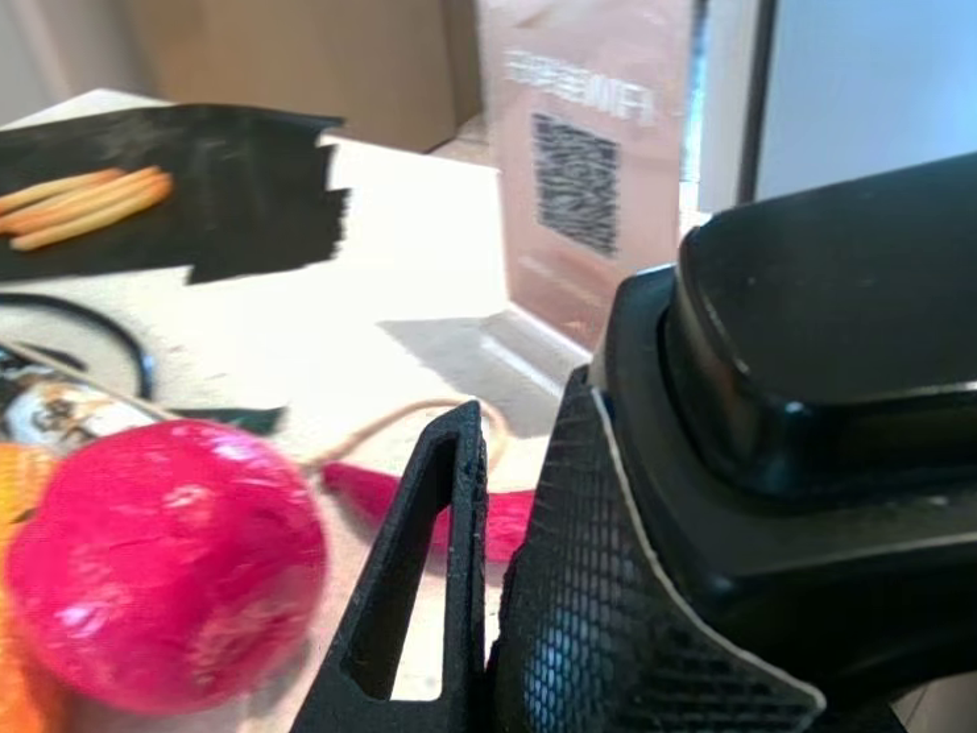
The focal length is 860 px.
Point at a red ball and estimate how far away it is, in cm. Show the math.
Pixel: (169, 543)
Endpoints: (20, 612), (320, 524)
Apparent size = sqrt((320 - 20)^2 + (612 - 524)^2) = 313 px
Real size: about 7.6 cm
Distance from the camera = focal length * real size / apparent size = 860 * 7.6 / 313 = 20.9 cm
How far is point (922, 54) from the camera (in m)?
1.31
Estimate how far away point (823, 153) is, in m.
1.50
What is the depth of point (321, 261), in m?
0.45
